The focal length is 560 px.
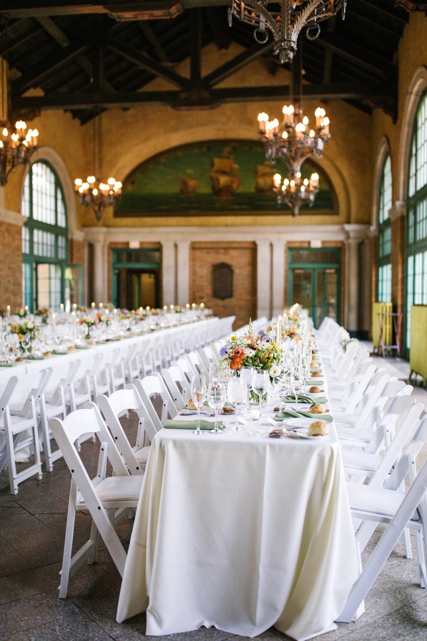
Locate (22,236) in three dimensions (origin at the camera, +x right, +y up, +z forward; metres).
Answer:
(-5.05, 2.22, 14.77)

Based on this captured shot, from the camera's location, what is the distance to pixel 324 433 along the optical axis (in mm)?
2719

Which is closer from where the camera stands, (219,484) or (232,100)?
(219,484)

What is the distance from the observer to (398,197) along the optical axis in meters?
12.8

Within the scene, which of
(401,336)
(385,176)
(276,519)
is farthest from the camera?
(385,176)

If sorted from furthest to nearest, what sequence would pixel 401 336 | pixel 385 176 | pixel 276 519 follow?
pixel 385 176, pixel 401 336, pixel 276 519

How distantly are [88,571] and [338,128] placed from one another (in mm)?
16941

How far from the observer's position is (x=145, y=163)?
18797 mm

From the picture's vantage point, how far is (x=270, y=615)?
254cm

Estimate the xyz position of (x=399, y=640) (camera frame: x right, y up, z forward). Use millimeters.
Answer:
(822, -1413, 2463)

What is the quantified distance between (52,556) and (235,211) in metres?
16.2

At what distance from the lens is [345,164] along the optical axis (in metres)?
17.7

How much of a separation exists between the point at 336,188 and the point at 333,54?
4.57 meters

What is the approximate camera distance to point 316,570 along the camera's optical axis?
97.3 inches

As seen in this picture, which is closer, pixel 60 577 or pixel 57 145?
pixel 60 577

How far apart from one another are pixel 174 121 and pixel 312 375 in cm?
1523

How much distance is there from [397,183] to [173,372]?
10325 millimetres

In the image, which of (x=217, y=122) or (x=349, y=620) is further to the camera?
(x=217, y=122)

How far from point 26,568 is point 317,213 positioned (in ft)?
54.0

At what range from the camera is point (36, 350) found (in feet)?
21.2

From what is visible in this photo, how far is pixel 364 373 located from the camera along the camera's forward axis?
4.92 m

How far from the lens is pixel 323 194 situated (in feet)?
59.8

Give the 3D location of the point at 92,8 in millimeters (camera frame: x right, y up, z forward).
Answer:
(-2025, 5239, 9367)
